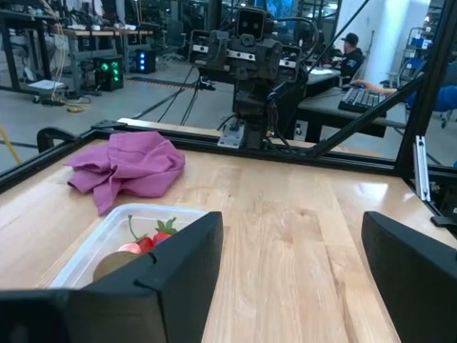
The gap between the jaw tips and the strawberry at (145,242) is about 30.7 cm.
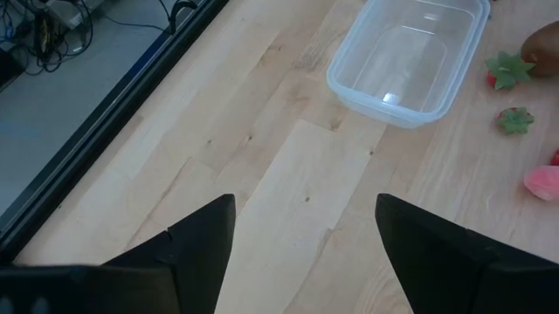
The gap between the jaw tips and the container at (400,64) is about 30.1 cm.
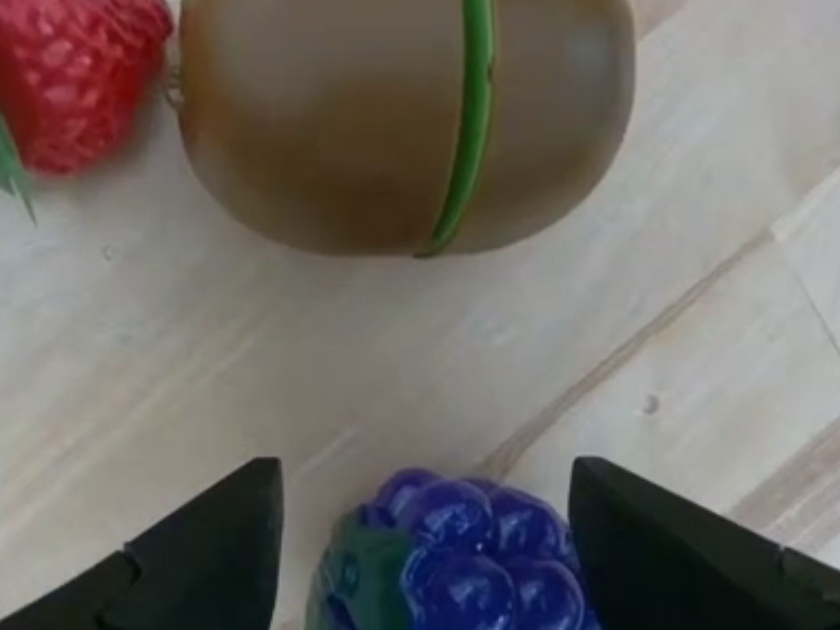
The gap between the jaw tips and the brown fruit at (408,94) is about 5.7 cm.
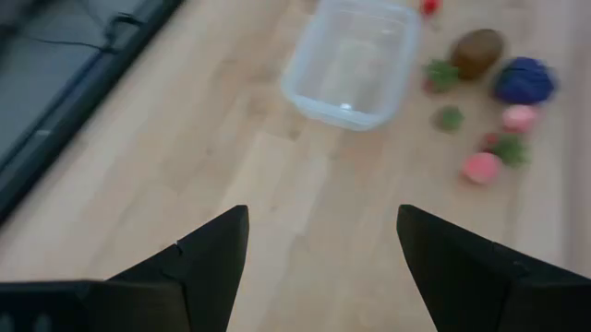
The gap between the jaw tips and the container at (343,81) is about 30.2 cm.
